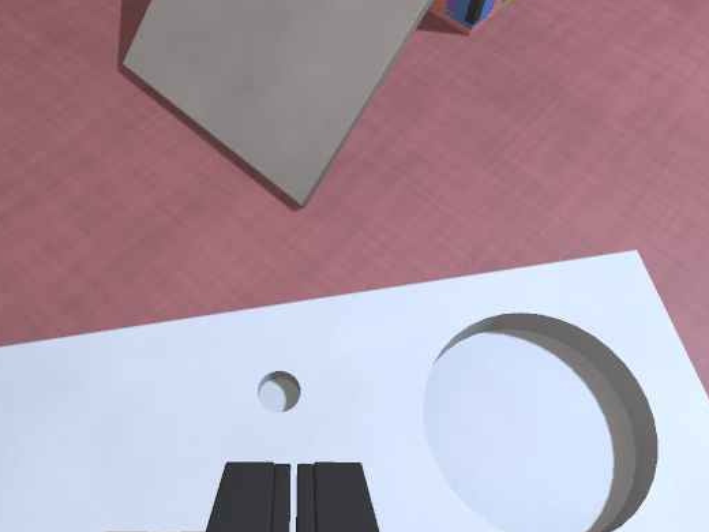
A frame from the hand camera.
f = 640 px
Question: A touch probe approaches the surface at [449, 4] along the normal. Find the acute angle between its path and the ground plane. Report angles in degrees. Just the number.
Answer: 0

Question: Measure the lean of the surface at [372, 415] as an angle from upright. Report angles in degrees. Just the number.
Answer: 90

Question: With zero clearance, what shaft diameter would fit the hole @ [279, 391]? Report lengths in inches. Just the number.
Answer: 0.4

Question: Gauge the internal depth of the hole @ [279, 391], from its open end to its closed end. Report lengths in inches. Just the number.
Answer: 0.2

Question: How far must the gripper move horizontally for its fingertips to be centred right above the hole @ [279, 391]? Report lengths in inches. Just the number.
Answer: 1.2

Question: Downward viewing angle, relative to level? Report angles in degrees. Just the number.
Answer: 60

